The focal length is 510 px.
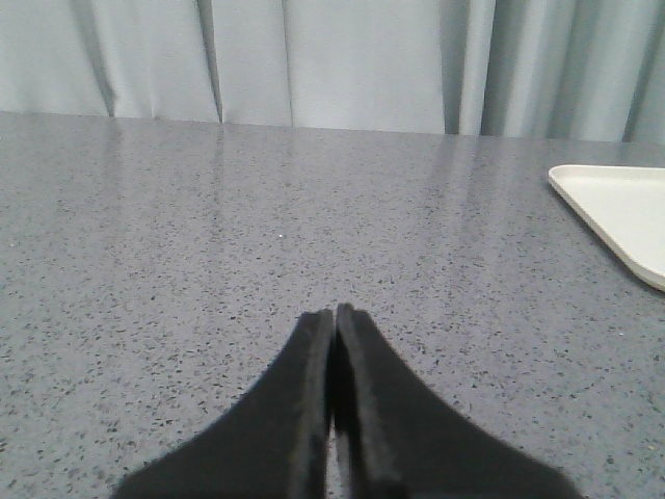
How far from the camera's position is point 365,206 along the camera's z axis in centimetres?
40.8

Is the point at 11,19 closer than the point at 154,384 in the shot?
No

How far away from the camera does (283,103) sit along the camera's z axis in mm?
627

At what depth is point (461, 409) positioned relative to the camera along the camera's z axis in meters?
0.214

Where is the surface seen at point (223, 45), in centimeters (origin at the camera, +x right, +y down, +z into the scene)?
(-12.7, -21.0, 59.4)

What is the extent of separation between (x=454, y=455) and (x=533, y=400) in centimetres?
17.3

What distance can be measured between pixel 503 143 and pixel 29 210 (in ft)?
1.584

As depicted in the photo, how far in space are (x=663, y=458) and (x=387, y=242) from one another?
0.642ft

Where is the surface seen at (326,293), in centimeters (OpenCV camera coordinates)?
(-0.4, 3.8, 28.5)

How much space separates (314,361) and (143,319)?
0.627 ft

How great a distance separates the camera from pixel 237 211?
1.276 feet

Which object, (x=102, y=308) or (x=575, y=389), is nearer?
(x=575, y=389)

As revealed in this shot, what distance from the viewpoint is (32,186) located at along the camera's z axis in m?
0.425

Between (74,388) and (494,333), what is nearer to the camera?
(74,388)

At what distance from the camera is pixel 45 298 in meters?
0.274

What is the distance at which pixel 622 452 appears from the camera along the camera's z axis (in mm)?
191

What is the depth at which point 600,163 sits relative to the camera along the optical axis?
533mm

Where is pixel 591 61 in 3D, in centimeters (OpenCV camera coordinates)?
(30.7, -19.6, 61.1)

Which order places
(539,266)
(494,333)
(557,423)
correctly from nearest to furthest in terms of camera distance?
1. (557,423)
2. (494,333)
3. (539,266)

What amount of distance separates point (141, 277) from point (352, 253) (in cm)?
12.9

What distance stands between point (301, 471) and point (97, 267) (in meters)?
0.280

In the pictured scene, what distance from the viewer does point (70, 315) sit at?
0.854 feet

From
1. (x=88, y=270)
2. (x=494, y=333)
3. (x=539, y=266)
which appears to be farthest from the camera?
(x=539, y=266)
